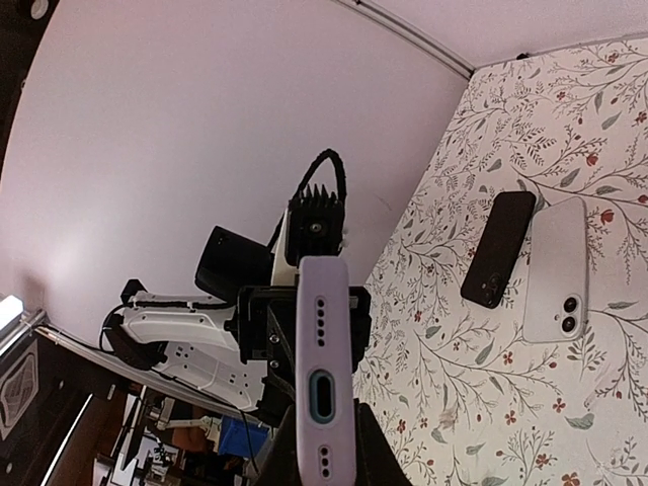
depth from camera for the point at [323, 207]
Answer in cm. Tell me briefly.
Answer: Around 21.7 cm.
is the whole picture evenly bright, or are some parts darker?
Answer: it's uneven, with the lower left corner much darker than the rest.
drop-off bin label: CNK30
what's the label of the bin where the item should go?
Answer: CNK30
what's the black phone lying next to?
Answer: it's lying next to a white phone on the floral surface.
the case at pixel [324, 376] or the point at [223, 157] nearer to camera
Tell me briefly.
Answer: The case at pixel [324, 376].
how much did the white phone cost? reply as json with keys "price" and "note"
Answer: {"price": null, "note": "can't tell the price from a photo"}
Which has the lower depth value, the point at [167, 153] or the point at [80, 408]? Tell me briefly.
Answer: The point at [167, 153], by the look of it.
